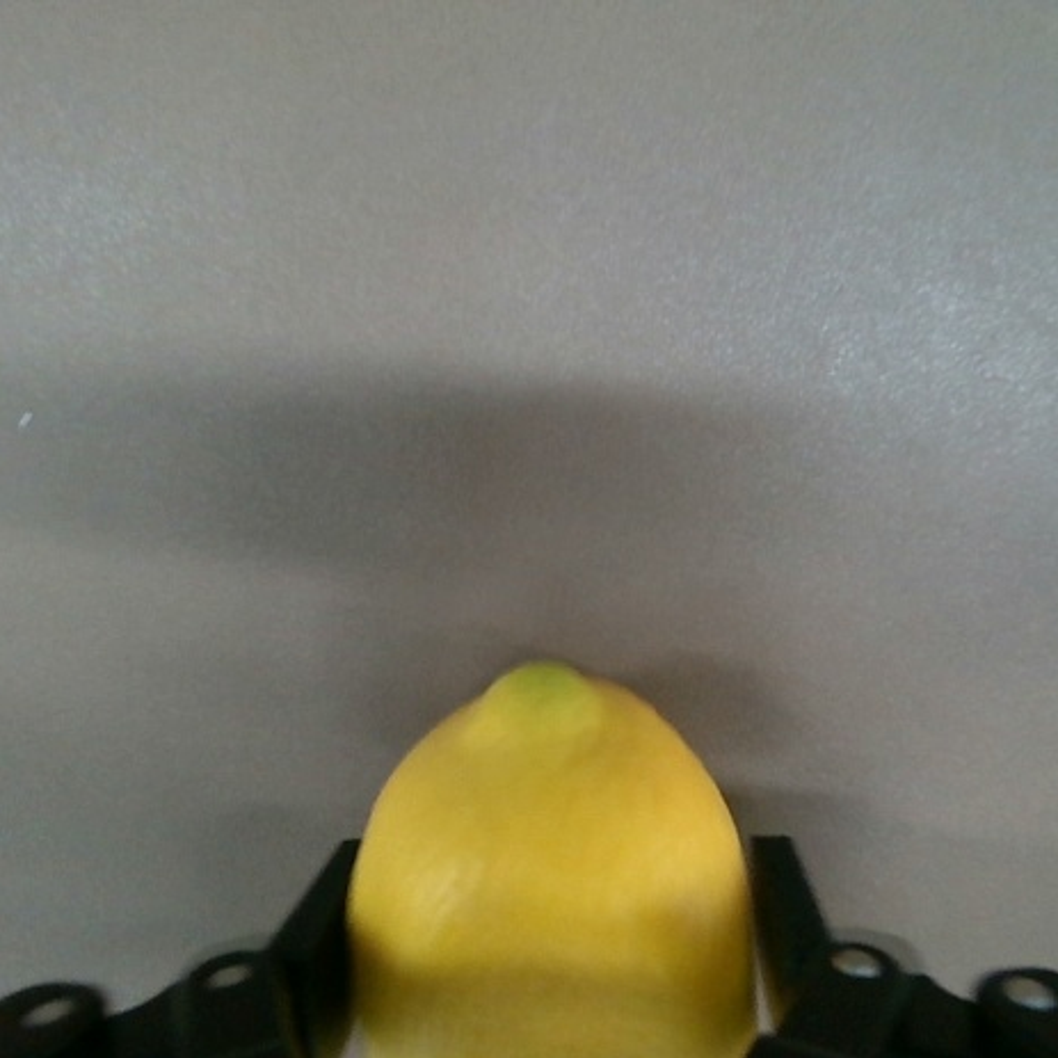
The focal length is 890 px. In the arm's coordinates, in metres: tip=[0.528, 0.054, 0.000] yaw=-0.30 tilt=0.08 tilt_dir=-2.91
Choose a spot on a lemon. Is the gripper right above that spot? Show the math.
Lemon: at (551, 883)
Where the gripper would land: (566, 873)
Offset right in the image ~ 0.004 m
Offset up in the image ~ 0.023 m
Image right, in the arm's axes = (cos(yaw), sin(yaw)) = (cos(-0.30), sin(-0.30)) = (0.955, -0.296)
Image up, in the arm's axes = (-sin(yaw), cos(yaw)) = (0.296, 0.955)
Move = offset right * image right + offset up * image up = 0.004 * (0.955, -0.296) + 0.023 * (0.296, 0.955) = (0.011, 0.021) m
Goal = tip + move = (0.528, 0.054) + (0.011, 0.021) = (0.539, 0.075) m
Length of the move = sqrt(0.011**2 + 0.021**2) = 0.024 m
Lined up (within 0.02 m)? 0.024 >= 0.02, so no
